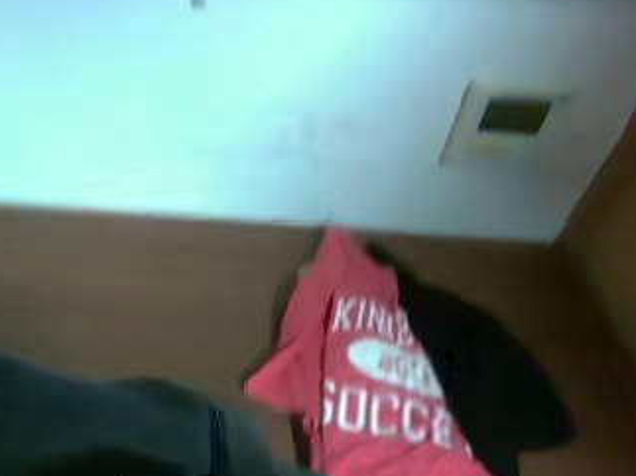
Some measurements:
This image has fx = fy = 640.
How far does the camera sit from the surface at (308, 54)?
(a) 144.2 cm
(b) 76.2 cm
(b)
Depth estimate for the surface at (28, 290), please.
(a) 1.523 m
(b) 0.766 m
(b)
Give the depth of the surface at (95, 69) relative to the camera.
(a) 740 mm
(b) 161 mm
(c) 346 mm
(a)
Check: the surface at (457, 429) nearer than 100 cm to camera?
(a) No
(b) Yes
(b)
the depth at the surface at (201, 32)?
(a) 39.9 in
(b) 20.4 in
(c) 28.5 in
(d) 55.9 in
(c)
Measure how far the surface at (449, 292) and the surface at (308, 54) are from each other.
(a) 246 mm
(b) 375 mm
(b)
